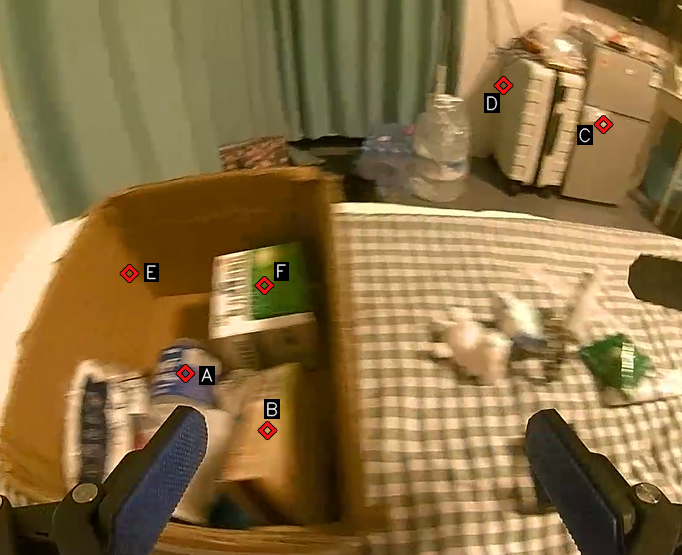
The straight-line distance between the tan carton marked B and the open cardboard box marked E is 0.25 metres.
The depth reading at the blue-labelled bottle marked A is 0.30 metres.
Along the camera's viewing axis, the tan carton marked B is 0.22 metres out.
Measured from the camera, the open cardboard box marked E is 0.36 metres away.
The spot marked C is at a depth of 1.37 metres.
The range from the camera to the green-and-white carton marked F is 0.33 metres.
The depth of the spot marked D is 1.62 metres.
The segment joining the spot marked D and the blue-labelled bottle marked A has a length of 1.92 metres.
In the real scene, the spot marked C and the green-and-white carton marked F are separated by 1.78 metres, point to point.
